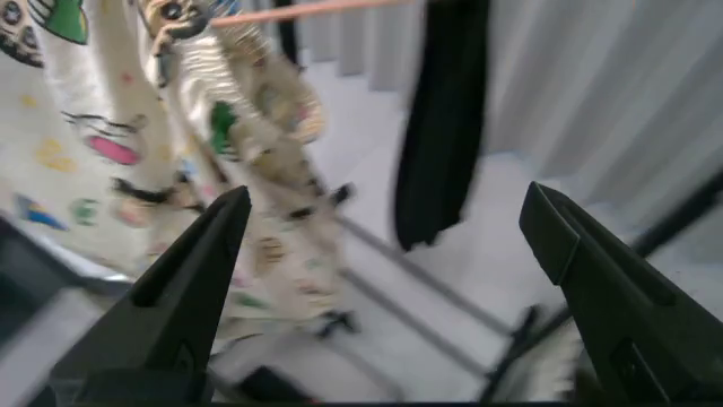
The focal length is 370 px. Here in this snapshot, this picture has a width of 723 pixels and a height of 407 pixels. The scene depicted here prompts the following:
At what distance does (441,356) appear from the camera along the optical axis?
3.309 ft

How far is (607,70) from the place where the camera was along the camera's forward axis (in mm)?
1058

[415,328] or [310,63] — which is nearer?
[415,328]

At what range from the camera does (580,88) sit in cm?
113.6

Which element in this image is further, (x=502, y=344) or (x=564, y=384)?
(x=502, y=344)

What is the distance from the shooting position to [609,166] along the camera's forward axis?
120.6 cm

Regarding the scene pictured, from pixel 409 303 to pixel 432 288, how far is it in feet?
0.289

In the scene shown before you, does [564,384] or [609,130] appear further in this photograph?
[609,130]

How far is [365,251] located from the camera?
47.07 inches

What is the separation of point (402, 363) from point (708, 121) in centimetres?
105.7

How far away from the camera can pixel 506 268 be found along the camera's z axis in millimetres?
1187

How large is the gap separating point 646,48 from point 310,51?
1.331 meters

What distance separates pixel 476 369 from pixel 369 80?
48.54 inches

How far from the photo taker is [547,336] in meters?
0.775

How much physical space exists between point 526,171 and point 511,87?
0.350 m

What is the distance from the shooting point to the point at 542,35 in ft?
3.550

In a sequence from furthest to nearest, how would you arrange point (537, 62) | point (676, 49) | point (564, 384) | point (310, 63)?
1. point (310, 63)
2. point (537, 62)
3. point (676, 49)
4. point (564, 384)

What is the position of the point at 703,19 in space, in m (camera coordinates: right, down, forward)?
(0.818, -0.434, 0.859)

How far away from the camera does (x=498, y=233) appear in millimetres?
1265

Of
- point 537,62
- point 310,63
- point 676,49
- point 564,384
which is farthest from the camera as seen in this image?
point 310,63

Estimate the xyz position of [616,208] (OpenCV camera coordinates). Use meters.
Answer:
(0.945, 0.024, 1.331)

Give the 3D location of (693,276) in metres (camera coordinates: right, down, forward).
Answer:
(1.104, 0.247, 1.190)

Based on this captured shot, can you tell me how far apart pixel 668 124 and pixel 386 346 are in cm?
102.5
